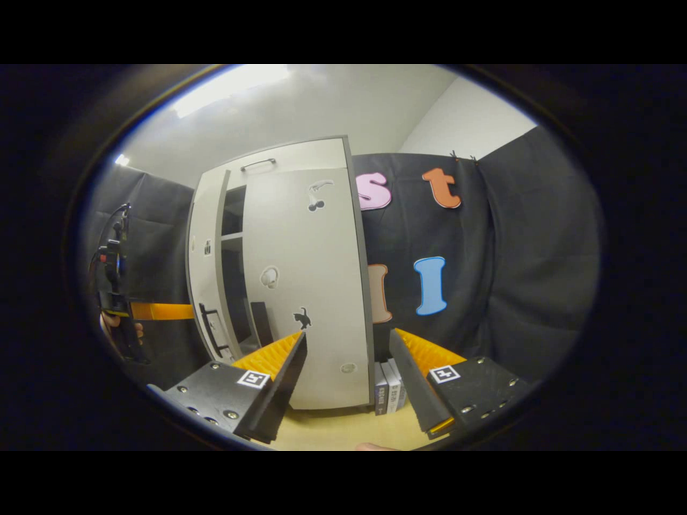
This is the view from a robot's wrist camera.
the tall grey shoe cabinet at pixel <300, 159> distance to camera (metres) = 0.374
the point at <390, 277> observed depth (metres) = 0.682
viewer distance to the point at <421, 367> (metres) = 0.078
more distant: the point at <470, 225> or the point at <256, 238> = point at <470, 225>
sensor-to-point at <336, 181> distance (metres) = 0.363
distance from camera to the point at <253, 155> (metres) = 0.376
